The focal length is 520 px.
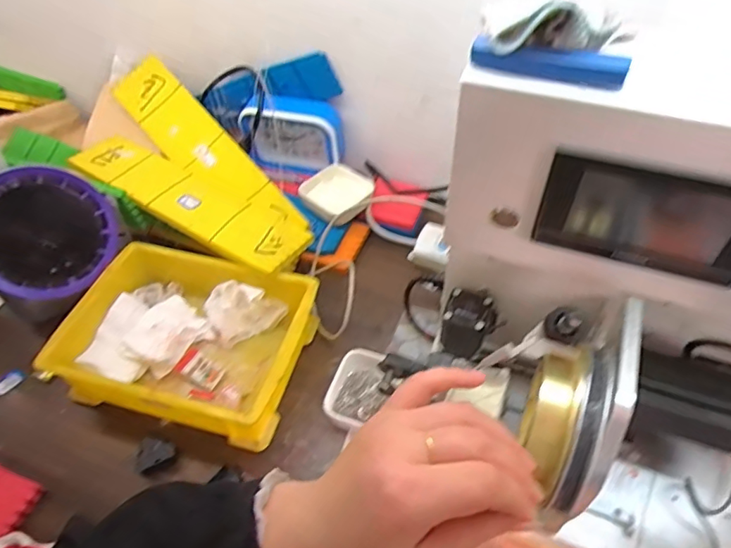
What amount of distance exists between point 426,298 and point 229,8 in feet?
2.707

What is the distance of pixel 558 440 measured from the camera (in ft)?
1.126

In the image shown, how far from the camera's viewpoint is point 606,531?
1.469 feet

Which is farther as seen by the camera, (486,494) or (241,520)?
(241,520)

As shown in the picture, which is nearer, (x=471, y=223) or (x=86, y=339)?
(x=471, y=223)

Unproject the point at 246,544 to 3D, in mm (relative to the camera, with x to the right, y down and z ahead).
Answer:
(-64, 144, 279)

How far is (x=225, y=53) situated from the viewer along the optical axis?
43.98 inches

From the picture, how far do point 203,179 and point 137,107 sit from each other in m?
0.157

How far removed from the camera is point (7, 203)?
0.552 m

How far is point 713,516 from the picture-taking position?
45.9cm

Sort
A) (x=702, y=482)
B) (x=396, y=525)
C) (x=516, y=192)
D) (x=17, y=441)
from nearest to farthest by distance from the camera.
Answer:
(x=396, y=525)
(x=516, y=192)
(x=702, y=482)
(x=17, y=441)

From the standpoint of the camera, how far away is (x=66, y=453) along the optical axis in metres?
0.517

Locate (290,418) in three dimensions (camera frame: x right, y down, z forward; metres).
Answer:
(-0.078, 0.150, 0.544)

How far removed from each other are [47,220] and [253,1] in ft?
2.579

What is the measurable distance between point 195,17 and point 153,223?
532 mm

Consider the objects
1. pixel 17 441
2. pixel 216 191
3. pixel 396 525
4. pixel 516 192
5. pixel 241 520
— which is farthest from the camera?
pixel 216 191

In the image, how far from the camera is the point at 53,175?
0.556 metres

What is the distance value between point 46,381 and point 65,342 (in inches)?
3.15

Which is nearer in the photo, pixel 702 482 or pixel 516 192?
pixel 516 192

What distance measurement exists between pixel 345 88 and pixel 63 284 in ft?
1.371

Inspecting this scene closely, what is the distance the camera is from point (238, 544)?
278 mm

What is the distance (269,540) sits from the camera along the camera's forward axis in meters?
0.285

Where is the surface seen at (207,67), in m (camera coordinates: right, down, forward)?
(-0.327, -0.427, 1.083)
